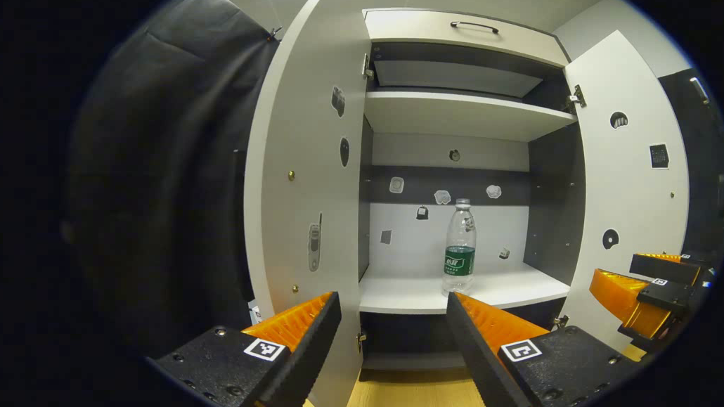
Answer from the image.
<question>How far is the spot at pixel (271, 151) from me, looking through this camera?</question>
<answer>The depth is 12 cm.</answer>
<question>How far is the spot at pixel (214, 133) from me, looking through this camera?</question>
<answer>The depth is 54 cm.</answer>
<question>How far is the spot at pixel (442, 100) from me, looking through this camera?</question>
<answer>The depth is 36 cm.</answer>
<question>How far is the spot at pixel (286, 250) from me, looking through this camera?</question>
<answer>The depth is 14 cm.</answer>
<question>How far is the spot at pixel (578, 169) from me, looking through this camera?</question>
<answer>The depth is 31 cm.</answer>
<question>How far is the spot at pixel (521, 145) from me, looking through this camera?</question>
<answer>The depth is 54 cm.</answer>
<question>What depth would a depth sensor at the camera report for the spot at pixel (455, 125)?</question>
<answer>50 cm from the camera.</answer>
